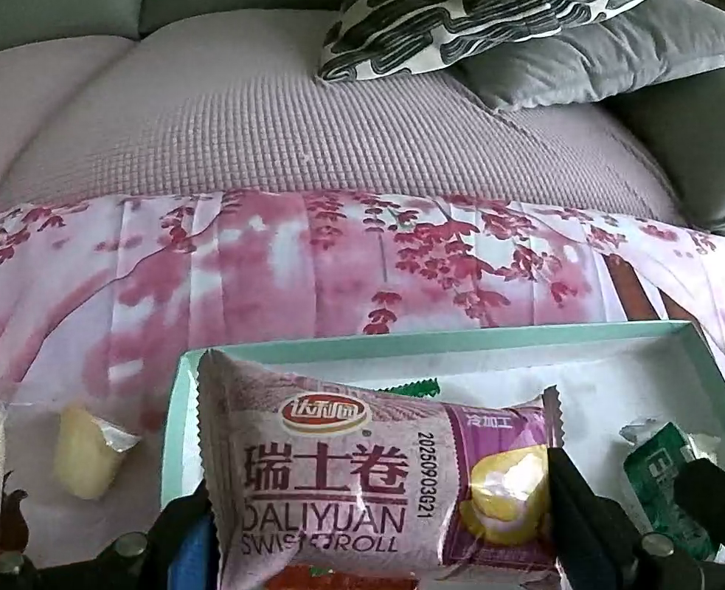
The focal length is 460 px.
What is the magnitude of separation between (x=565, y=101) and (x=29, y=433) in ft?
1.779

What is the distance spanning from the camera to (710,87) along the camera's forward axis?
0.392 m

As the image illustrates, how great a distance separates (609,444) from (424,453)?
167 mm

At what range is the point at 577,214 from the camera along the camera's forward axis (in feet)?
1.125

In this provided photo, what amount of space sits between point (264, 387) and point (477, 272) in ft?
0.665

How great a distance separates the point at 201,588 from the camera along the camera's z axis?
0.246 feet

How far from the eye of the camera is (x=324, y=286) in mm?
254

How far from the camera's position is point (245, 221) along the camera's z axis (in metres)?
0.284

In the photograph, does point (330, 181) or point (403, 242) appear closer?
point (403, 242)

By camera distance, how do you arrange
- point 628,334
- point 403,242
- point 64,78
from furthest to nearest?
point 64,78 > point 403,242 > point 628,334

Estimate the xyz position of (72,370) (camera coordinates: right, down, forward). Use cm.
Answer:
(-15.4, 3.6, 20.1)

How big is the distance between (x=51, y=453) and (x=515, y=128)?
17.67 inches

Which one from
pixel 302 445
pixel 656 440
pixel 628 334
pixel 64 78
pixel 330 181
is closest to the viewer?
pixel 302 445

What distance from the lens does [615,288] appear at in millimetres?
284

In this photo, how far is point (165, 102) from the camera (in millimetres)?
391

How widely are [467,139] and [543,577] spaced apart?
0.367m

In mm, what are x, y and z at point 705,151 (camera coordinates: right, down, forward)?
(387, -177, 392)

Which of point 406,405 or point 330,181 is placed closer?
point 406,405

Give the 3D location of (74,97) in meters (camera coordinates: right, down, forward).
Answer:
(-0.360, -0.254, 0.444)

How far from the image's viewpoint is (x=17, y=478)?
0.523ft

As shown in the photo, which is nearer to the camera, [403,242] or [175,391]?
[175,391]

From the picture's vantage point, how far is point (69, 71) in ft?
1.779

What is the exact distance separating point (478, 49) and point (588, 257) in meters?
0.254
